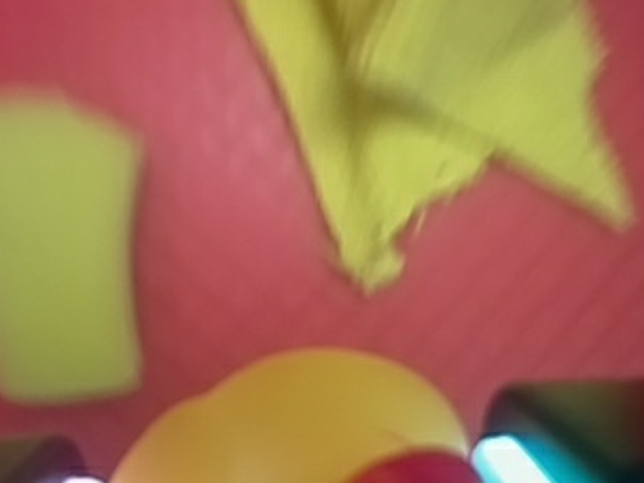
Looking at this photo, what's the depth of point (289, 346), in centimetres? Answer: 15.9
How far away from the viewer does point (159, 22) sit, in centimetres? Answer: 15.0
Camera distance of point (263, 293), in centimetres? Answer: 15.7
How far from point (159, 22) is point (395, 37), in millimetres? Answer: 56
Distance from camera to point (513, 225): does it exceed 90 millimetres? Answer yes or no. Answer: Yes.
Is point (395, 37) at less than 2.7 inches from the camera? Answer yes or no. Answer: No.
